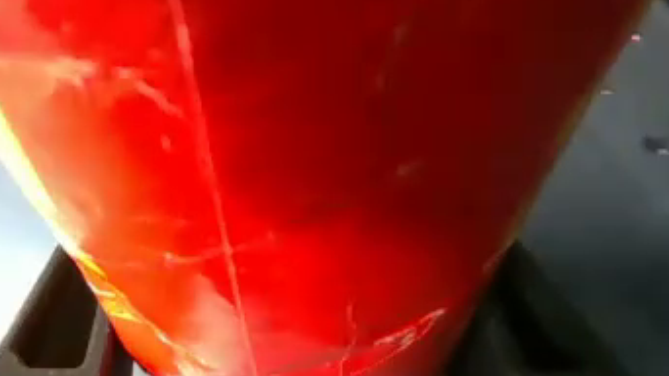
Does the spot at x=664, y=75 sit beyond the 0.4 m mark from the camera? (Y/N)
N

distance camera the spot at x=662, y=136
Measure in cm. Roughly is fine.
20 cm, roughly.

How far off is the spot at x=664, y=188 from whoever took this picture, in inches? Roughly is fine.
8 in, roughly.

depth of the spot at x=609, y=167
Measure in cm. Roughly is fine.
About 22 cm.

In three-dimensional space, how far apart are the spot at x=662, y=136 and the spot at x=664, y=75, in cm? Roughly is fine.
They're about 2 cm apart.

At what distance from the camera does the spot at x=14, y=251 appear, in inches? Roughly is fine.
9 in or so.

